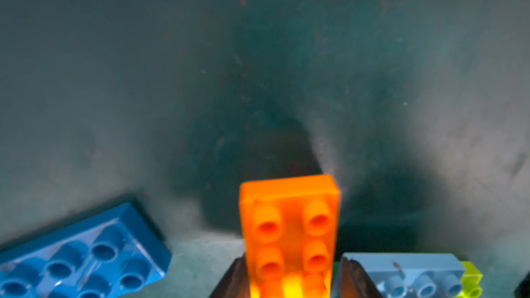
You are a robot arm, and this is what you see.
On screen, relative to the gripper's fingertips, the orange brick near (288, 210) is higher.
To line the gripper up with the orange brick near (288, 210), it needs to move 4 mm to the left.
